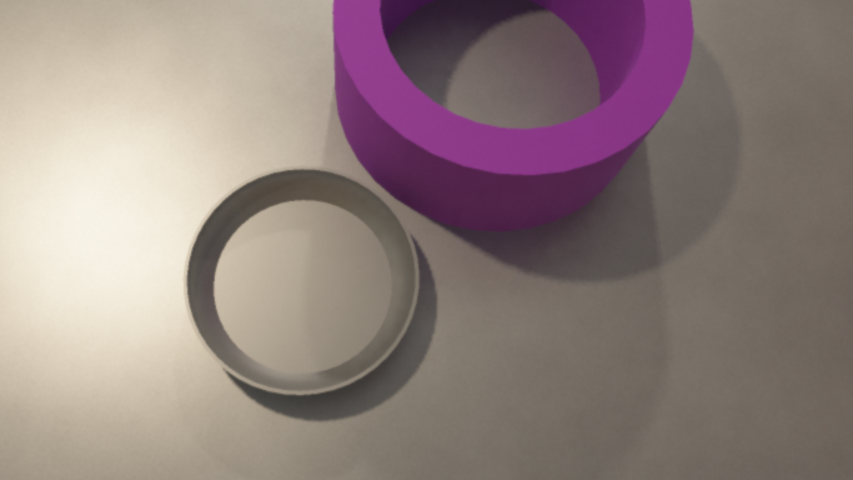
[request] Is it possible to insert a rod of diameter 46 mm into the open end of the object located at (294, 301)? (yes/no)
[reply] Yes.
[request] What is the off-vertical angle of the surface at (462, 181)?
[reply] Around 0 deg.
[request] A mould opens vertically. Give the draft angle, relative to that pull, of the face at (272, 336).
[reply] Around 90 deg.
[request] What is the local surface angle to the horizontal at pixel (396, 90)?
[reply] Around 0 deg.
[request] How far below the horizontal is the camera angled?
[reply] Around 72 deg.
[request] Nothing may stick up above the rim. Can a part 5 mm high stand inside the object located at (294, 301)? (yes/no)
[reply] Yes.
